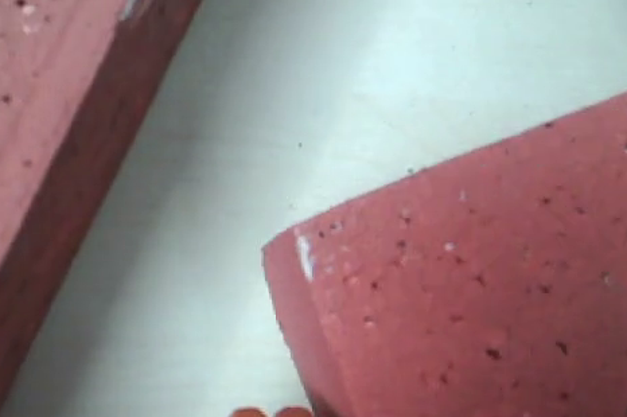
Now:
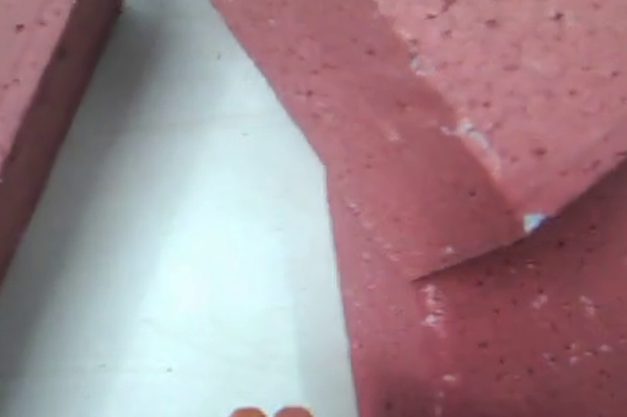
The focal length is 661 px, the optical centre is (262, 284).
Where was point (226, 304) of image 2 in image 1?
[456, 84]
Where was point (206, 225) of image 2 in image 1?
out of view
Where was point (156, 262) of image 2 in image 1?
[376, 17]
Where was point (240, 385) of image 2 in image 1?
hidden
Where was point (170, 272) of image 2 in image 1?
[391, 32]
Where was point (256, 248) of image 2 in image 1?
[503, 16]
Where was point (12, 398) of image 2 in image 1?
[189, 160]
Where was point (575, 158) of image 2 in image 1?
out of view
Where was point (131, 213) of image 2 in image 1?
out of view
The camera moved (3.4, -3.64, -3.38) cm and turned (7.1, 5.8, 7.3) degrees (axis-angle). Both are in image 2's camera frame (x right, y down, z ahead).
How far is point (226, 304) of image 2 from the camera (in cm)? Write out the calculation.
Same point in image 1: (456, 84)
Lens distortion: small
Corrected for the turn = (456, 84) rotated by (-7.1, -5.8, -7.3) degrees = (360, 156)
Parallax in y = 156 - 304 = -148 px
Pixels from centre = 156 - 284 = -128 px
Depth = (focal length × move down - pixels from centre × move ahead) / parallax = (661 × (-3.64) - (-128) × (-3.38)) / (-148) = (-2406.04 - 432.64) / (-148) = -2838.68 / (-148) = 19.2 cm
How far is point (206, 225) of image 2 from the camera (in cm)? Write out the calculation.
Same point in image 1: out of view, so can't triangulate
Depth ≈ 19.7 cm
